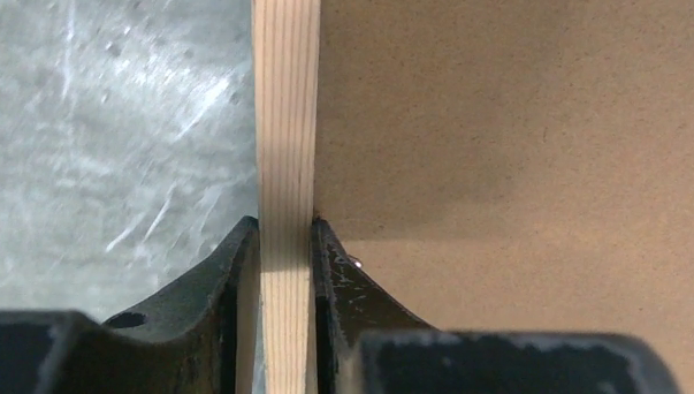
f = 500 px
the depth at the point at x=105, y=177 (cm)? 15.6cm
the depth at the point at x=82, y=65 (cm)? 13.3cm
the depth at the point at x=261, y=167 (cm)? 13.7cm
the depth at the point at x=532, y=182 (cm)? 15.3cm
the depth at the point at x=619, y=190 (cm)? 15.7cm
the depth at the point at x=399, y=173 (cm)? 14.9cm
